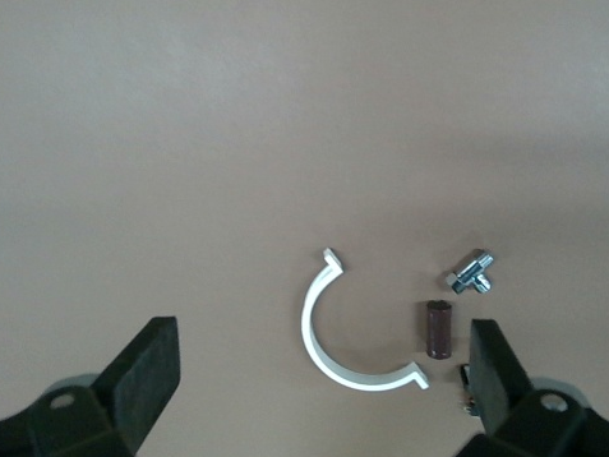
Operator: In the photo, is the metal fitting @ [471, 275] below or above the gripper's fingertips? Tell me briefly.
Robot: In the photo, the metal fitting @ [471, 275] is above the gripper's fingertips.
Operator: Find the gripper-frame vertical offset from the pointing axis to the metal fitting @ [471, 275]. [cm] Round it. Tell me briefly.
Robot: Shift 11 cm down.
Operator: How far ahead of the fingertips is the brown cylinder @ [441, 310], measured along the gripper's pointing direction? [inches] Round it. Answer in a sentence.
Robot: The brown cylinder @ [441, 310] lies ahead of the gripper tips, along the gripper axis, by 15 in.
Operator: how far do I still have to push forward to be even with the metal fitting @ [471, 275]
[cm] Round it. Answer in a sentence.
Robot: Counting only the direction the gripper points, the metal fitting @ [471, 275] is ahead of the jaw tips by 40 cm.
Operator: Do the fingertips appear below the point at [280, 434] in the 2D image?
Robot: No.
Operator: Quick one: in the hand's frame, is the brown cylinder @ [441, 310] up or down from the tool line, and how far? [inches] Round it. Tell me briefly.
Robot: It's 6 in down.
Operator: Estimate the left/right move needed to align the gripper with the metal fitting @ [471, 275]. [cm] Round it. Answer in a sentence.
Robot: The off-center distance of the metal fitting @ [471, 275] from the gripper centerline is 14 cm to the right.
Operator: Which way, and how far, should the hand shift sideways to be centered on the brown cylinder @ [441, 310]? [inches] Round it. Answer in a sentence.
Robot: The left-right offset of the brown cylinder @ [441, 310] with respect to the end effector is 4 in to the right.
